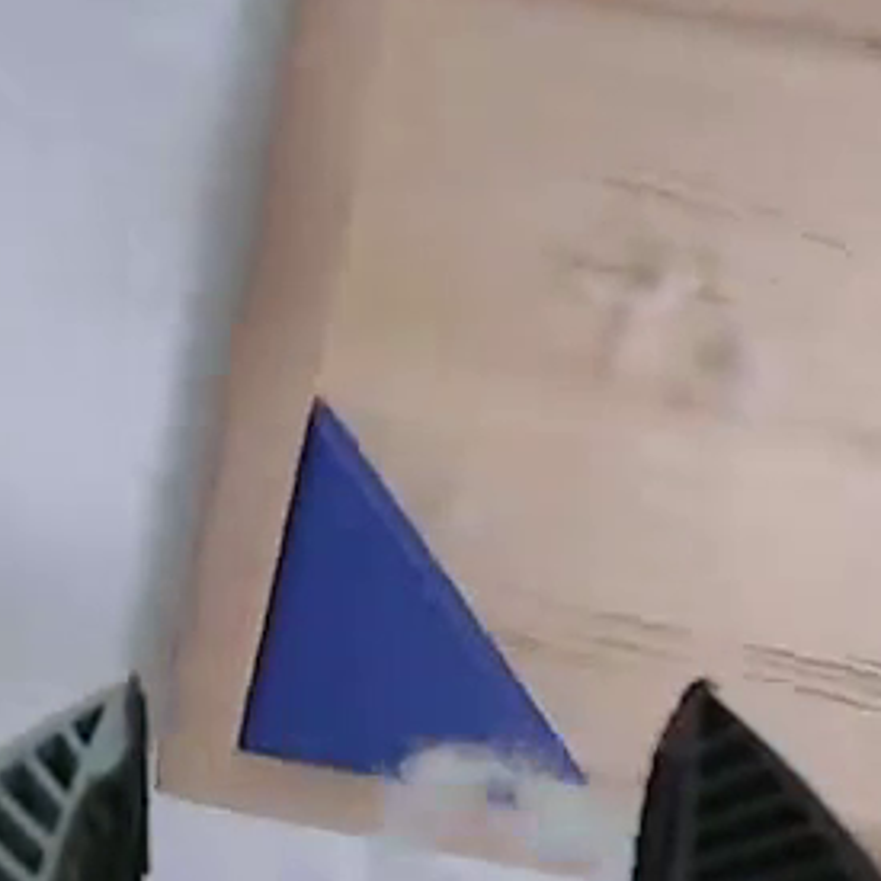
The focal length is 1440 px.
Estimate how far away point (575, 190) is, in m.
0.167
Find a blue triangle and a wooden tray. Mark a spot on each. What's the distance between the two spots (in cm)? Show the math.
Blue triangle: at (376, 667), depth ≈ 18.3 cm
Wooden tray: at (767, 286), depth ≈ 17.0 cm
Difference in the image plane ≈ 6.4 cm
Depth difference = 18.3 - 17.0 = 1.3 cm
Straight-line distance = sqrt(difference in the image plane^2 + depth difference^2) = sqrt(6.4^2 + 1.3^2) = 6.5 cm
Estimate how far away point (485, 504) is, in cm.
18.1
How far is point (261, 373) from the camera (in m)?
0.176
